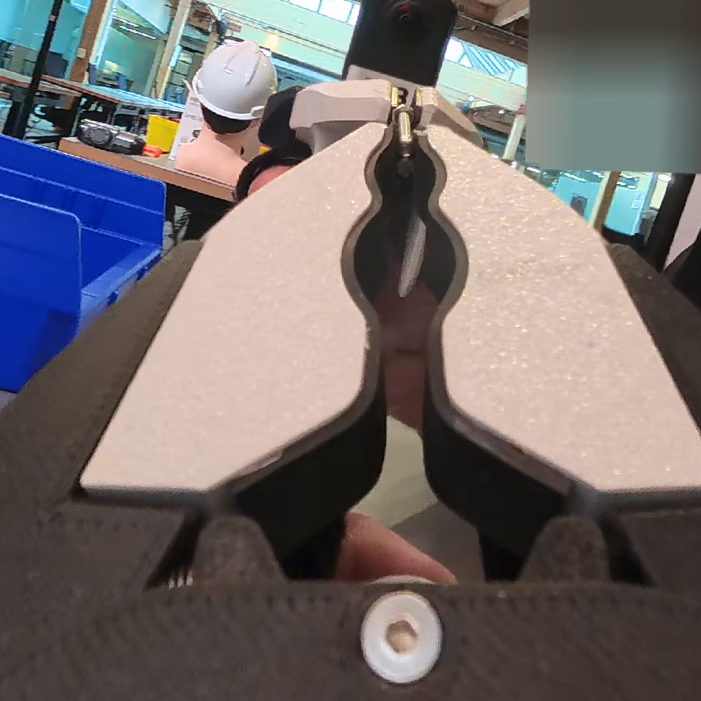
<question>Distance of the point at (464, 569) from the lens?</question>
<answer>0.345 metres</answer>
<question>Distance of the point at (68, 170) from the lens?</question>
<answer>0.519 metres</answer>
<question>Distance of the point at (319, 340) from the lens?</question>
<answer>0.081 metres</answer>
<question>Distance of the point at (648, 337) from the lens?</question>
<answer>0.079 metres</answer>
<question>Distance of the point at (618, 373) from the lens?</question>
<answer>0.076 metres</answer>
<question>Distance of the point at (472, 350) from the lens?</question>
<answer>0.079 metres</answer>
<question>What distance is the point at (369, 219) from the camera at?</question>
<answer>0.097 metres</answer>
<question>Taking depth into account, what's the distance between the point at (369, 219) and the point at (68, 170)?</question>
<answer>0.495 metres</answer>
